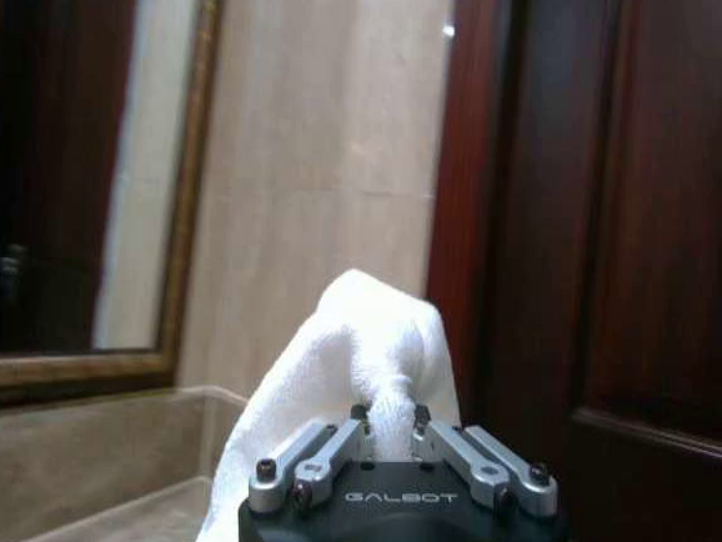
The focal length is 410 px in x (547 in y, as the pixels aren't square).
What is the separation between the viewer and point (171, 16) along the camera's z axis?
94.2cm

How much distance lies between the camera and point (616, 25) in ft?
1.862

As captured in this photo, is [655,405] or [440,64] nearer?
[655,405]

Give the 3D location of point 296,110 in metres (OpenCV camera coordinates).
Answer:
(-0.116, -0.218, 0.749)

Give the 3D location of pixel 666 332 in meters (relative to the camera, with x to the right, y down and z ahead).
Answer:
(0.390, 0.059, 0.514)

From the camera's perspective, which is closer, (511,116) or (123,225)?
(511,116)

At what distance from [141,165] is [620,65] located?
3.060 ft

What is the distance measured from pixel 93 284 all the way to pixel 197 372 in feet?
0.944

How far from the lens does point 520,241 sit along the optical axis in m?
0.602

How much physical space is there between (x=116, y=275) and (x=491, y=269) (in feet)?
2.493

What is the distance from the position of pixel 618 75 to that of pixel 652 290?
0.225 metres

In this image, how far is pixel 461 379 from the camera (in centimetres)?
52.1

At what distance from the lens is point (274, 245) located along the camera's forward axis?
0.745 m

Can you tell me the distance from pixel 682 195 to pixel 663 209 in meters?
0.023

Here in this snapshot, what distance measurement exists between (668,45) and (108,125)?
2.883 ft

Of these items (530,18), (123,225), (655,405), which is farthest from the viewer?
(123,225)

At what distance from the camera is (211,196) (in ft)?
2.356

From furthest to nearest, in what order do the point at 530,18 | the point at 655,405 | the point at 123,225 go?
the point at 123,225, the point at 530,18, the point at 655,405

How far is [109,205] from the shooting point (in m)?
0.814

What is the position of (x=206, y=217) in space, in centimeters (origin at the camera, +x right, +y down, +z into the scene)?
(-26.6, -6.9, 71.2)

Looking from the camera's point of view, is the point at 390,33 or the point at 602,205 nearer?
the point at 602,205

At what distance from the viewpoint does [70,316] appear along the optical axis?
77.2cm

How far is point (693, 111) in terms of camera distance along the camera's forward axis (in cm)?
51.8
